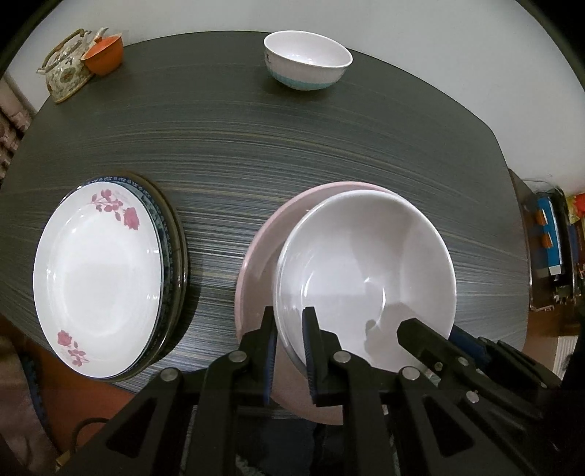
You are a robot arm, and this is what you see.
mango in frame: 0
